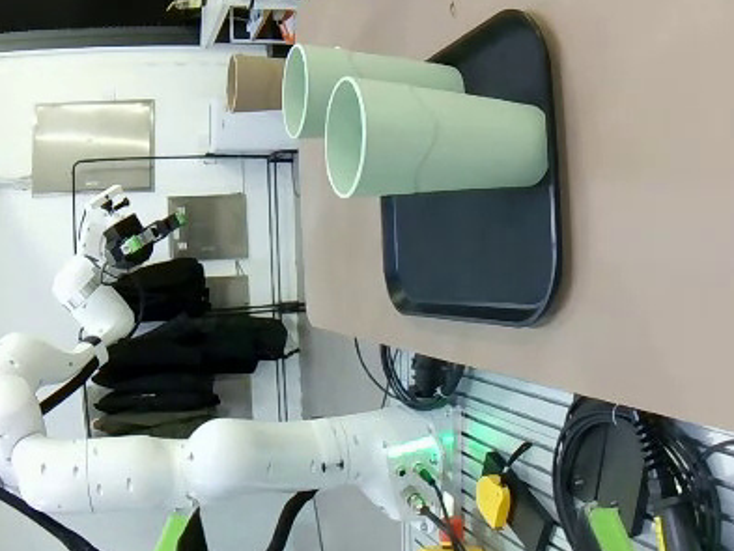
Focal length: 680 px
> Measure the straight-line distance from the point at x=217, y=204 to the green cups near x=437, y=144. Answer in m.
About 3.924 m.
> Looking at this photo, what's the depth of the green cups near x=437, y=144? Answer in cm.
About 46.5 cm.
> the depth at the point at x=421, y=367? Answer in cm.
About 100.8 cm.
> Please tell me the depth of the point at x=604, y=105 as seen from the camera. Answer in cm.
About 44.5 cm.
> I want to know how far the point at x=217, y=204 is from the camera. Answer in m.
About 4.241 m.
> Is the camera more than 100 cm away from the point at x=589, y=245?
No.
